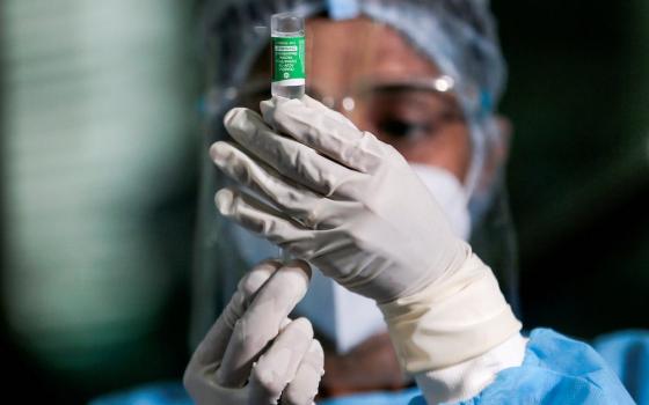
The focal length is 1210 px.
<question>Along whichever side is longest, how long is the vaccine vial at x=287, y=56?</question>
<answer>48 millimetres</answer>
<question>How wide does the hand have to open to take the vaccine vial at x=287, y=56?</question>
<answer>18 millimetres</answer>
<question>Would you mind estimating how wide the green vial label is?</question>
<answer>18 millimetres</answer>
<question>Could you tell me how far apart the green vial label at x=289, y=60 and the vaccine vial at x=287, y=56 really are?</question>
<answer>3 millimetres</answer>
